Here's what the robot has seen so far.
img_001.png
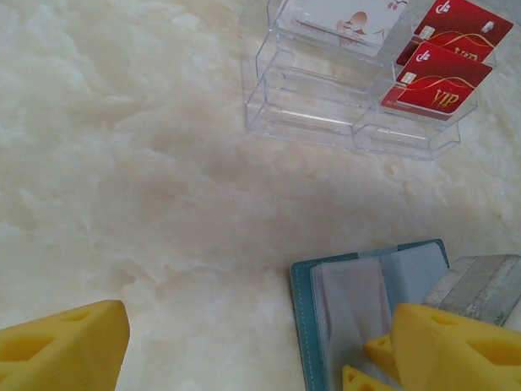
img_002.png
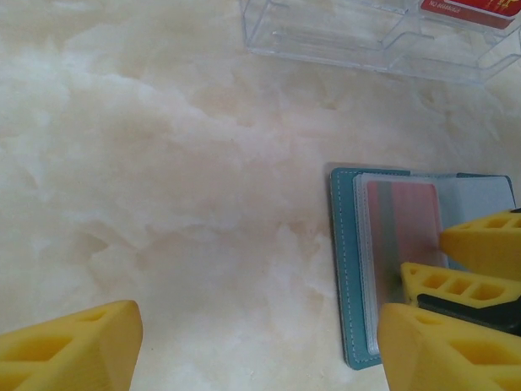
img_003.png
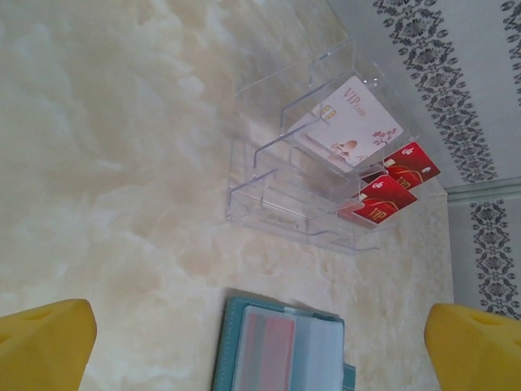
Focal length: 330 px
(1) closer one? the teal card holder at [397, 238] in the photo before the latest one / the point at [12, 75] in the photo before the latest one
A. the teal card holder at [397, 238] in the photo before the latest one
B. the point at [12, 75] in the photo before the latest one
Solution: B.
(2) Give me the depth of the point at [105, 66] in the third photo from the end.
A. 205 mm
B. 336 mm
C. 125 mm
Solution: A.
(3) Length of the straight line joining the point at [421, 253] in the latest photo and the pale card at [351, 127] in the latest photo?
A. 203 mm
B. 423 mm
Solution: B.
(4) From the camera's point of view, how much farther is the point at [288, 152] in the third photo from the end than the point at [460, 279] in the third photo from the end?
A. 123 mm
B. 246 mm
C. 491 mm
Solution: A.
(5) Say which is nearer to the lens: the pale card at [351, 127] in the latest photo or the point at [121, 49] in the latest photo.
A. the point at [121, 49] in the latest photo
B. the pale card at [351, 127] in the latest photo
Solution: A.
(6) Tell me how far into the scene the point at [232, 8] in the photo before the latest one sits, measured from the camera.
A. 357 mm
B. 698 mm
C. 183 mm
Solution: C.
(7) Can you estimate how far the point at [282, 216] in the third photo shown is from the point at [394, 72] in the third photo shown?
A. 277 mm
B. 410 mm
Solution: B.
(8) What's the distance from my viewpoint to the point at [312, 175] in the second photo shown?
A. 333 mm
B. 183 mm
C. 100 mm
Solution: B.
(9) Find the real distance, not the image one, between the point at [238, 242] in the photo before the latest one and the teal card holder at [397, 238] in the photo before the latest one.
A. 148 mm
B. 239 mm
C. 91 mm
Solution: C.
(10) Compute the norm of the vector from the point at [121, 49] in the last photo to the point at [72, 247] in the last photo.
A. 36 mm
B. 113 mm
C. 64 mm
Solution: B.
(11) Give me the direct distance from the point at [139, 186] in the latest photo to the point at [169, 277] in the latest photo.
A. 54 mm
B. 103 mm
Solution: A.
